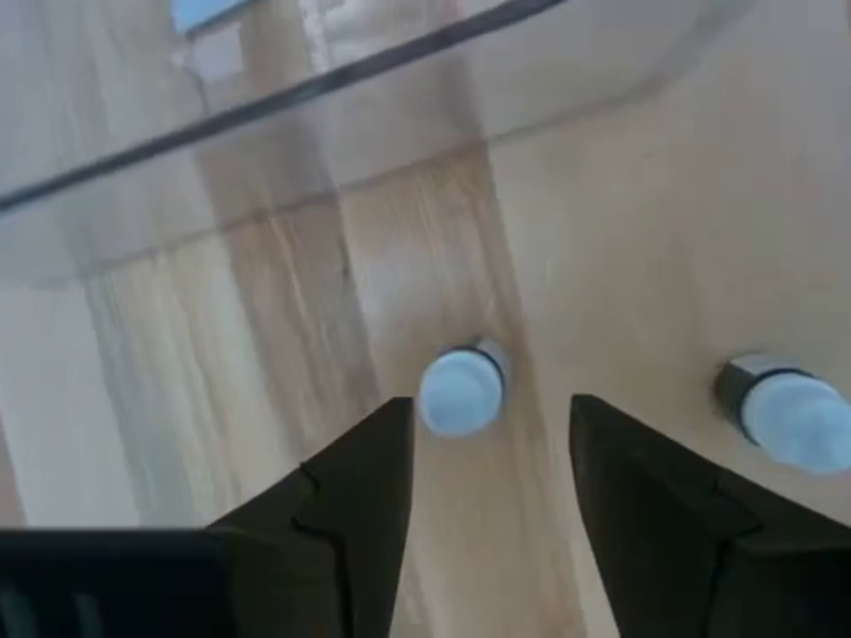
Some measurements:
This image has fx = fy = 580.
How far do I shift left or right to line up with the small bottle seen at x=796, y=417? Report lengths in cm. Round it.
Right by 6 centimetres

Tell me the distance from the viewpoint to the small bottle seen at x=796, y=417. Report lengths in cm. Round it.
About 11 centimetres

